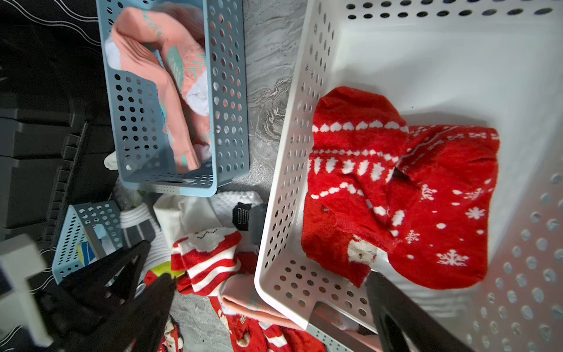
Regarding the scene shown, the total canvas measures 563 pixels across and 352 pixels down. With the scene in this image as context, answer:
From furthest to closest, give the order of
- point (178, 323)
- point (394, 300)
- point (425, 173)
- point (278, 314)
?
point (178, 323) → point (278, 314) → point (425, 173) → point (394, 300)

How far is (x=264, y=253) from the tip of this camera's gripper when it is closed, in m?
0.115

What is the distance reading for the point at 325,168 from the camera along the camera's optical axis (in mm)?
179

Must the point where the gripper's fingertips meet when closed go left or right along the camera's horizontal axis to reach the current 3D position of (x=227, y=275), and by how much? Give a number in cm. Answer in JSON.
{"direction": "left", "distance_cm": 6.4}

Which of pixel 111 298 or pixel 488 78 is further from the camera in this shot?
pixel 111 298

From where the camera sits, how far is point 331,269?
23.9cm

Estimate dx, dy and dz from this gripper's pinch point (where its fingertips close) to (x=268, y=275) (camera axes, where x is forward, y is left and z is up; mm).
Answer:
(131, 6, -59)

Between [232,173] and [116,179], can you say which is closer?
[232,173]

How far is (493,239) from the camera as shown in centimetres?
18.2

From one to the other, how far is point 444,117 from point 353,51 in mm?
110

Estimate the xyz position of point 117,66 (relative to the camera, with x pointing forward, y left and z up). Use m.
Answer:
(0.279, 0.221, 0.140)

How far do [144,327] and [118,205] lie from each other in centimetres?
53.2

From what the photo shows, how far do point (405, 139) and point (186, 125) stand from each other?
24.8cm

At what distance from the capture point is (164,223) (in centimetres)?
30.5

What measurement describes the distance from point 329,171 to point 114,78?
351 millimetres

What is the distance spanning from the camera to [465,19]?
16.3 centimetres

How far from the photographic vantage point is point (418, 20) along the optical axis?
0.179 meters

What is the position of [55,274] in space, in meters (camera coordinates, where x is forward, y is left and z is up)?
(0.541, 0.599, -0.263)

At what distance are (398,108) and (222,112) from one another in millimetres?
193

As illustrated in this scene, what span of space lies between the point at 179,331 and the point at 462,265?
0.524 metres

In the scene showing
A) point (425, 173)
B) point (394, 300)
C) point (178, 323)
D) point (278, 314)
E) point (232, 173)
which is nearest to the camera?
point (394, 300)

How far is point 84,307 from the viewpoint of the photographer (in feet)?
0.688

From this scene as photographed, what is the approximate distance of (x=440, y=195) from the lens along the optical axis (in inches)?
7.04

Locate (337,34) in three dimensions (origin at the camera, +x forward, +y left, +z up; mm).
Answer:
(210, -69, 137)

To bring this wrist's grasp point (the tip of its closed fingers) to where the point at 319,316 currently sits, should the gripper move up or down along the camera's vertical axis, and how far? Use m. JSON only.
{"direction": "down", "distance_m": 0.084}

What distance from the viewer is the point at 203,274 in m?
0.275
